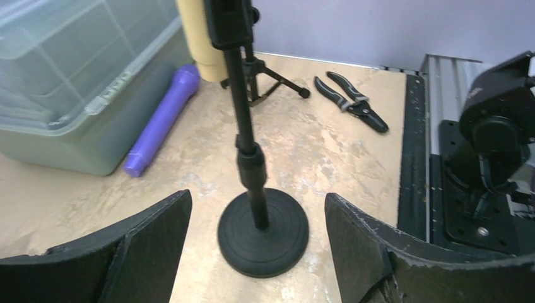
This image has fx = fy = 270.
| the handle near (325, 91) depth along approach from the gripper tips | 323 mm |
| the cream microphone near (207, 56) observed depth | 199 mm |
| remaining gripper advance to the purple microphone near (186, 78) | 337 mm |
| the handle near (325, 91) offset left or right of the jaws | right 105 mm |
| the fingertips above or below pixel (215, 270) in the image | above |
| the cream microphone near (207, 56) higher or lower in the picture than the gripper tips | higher |
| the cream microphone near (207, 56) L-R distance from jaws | left 40 mm |
